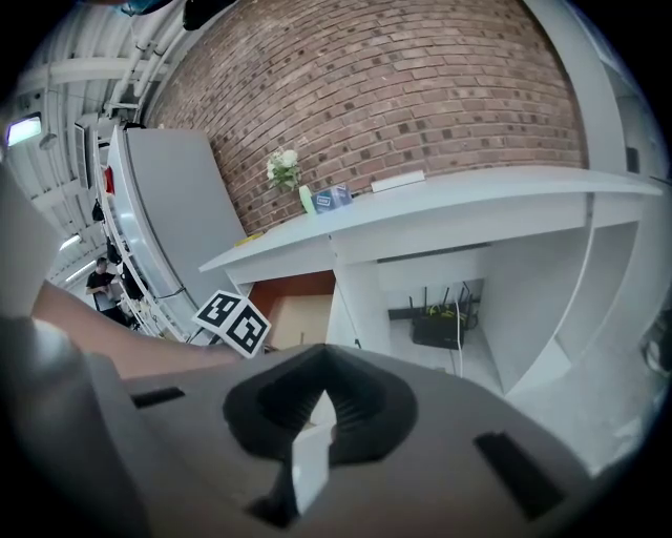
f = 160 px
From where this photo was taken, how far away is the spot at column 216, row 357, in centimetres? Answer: ~17.4 centimetres.
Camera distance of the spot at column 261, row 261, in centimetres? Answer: ~32.1 centimetres.
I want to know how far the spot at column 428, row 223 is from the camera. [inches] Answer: ~7.5 inches.
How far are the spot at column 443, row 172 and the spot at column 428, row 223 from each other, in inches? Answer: ~23.3 inches.
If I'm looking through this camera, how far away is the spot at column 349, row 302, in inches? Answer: ~12.2 inches.
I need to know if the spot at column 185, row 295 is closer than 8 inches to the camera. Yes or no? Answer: No.
